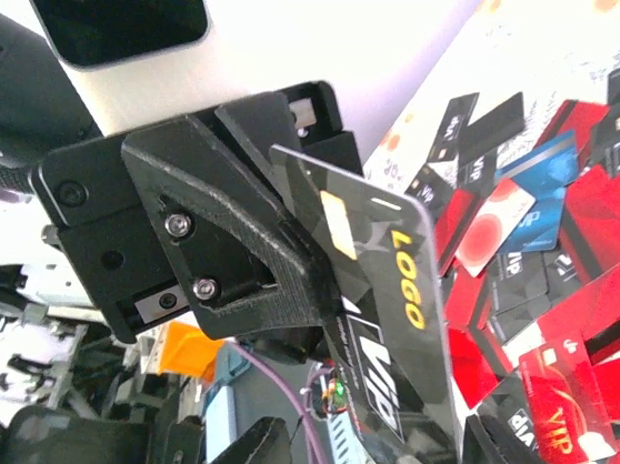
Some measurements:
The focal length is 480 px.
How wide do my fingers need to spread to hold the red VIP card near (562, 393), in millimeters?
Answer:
~51 mm.
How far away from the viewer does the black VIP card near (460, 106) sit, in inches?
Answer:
~21.7 in.
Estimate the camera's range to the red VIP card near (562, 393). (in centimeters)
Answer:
~32.5 cm.
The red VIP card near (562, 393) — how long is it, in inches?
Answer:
~3.3 in.
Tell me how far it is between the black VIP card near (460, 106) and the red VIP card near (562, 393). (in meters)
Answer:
~0.357 m.
